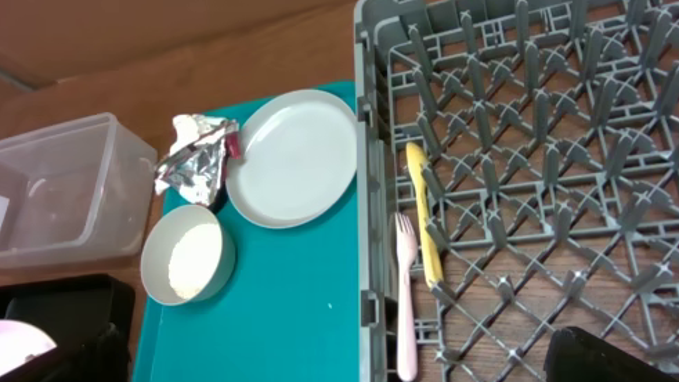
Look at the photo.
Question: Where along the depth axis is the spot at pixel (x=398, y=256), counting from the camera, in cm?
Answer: 43.9 centimetres

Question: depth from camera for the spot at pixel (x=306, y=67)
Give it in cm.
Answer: 62.5 centimetres

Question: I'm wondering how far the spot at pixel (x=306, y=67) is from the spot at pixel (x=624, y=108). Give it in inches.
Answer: 15.3 inches

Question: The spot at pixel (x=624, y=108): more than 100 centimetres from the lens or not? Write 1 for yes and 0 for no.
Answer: 0

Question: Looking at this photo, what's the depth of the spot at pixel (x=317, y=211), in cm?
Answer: 52.5 centimetres

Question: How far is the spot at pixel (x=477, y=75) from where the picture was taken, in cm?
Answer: 44.8 centimetres

